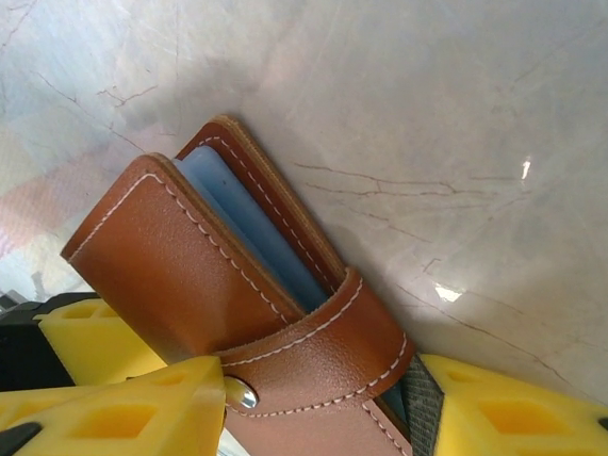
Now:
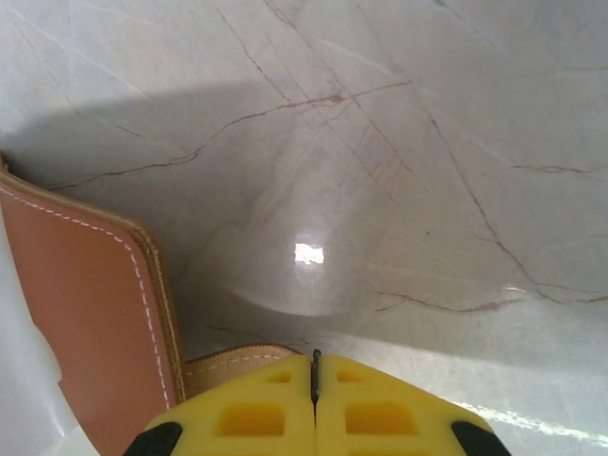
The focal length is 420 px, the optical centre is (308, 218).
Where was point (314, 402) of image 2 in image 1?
on the gripper
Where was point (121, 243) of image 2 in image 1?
moved
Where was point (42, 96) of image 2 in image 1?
out of view
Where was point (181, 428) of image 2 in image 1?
on the gripper
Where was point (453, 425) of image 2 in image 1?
on the gripper
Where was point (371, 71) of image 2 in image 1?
out of view
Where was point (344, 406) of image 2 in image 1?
on the gripper
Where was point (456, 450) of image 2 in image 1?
on the gripper
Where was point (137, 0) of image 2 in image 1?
out of view
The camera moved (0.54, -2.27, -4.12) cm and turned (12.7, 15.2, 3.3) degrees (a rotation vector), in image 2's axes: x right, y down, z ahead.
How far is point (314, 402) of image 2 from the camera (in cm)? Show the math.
In image 1: it moves with the camera, so can't triangulate
Estimated depth ≈ 6.8 cm
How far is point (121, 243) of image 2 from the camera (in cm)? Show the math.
In image 1: it moved, so can't triangulate
Estimated depth ≈ 8.4 cm
